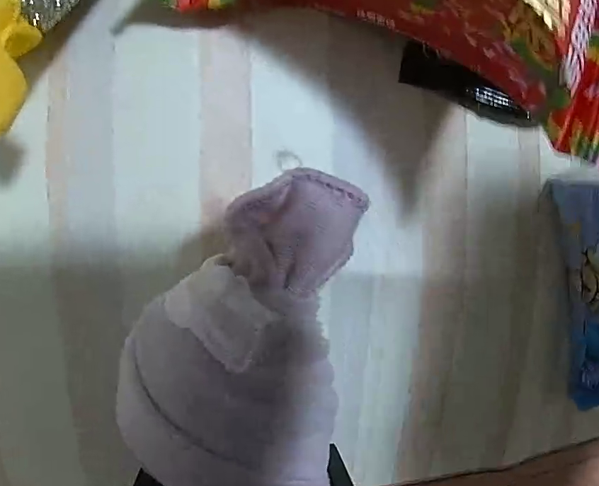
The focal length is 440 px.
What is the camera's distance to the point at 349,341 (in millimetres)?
131

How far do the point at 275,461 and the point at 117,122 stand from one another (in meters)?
0.095

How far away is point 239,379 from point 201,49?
9.2 centimetres

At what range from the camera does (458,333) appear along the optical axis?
14.1cm

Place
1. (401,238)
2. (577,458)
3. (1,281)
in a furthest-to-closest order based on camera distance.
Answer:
(577,458) → (401,238) → (1,281)

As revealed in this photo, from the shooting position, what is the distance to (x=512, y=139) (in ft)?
0.465

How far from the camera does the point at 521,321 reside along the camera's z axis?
14.9 centimetres

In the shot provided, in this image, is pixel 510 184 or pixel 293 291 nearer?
pixel 293 291

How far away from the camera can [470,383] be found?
14.5 centimetres

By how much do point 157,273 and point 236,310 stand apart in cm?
4.9

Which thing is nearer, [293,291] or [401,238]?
[293,291]

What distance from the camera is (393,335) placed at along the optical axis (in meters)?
0.135

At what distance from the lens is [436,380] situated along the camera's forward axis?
0.462 ft

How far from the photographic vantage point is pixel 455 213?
5.42 inches

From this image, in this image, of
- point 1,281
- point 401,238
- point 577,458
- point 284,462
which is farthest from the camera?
point 577,458

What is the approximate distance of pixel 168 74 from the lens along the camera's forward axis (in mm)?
112

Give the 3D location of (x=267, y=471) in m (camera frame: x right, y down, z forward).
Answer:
(-0.005, 0.041, 0.070)

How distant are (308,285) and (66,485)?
0.110 metres

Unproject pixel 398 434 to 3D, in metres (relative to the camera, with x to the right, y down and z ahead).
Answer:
(0.036, 0.065, 0.139)

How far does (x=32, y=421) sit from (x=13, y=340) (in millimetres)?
28

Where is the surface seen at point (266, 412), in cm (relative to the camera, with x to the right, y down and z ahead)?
(-0.5, 3.0, 7.2)

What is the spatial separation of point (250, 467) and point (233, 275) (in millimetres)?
36

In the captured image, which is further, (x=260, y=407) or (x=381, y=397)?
(x=381, y=397)
